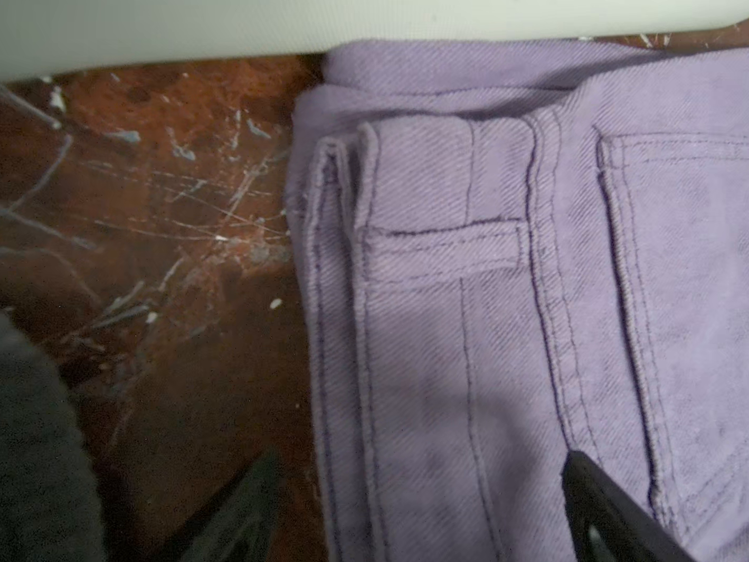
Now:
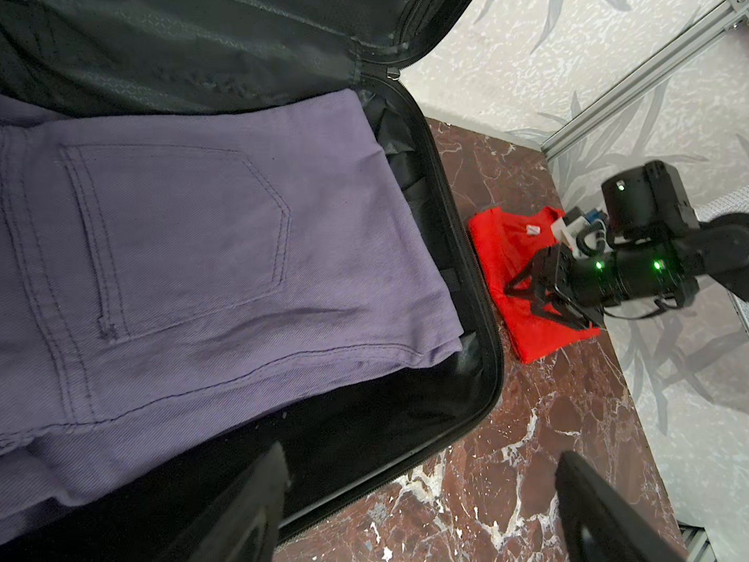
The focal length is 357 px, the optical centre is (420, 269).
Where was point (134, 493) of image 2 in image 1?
out of view
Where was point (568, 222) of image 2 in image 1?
out of view
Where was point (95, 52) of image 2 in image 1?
out of view
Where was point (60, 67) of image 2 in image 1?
out of view
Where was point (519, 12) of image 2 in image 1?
out of view
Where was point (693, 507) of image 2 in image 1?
out of view
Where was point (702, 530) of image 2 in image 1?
out of view
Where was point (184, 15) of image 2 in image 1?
out of view
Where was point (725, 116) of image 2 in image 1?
out of view
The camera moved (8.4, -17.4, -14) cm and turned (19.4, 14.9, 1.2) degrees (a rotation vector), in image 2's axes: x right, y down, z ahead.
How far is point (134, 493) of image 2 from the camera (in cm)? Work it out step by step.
In image 1: out of view, so can't triangulate
Depth by eye ~ 21.8 cm
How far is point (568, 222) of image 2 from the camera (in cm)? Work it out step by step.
In image 1: out of view, so can't triangulate
Depth by eye ~ 49.4 cm
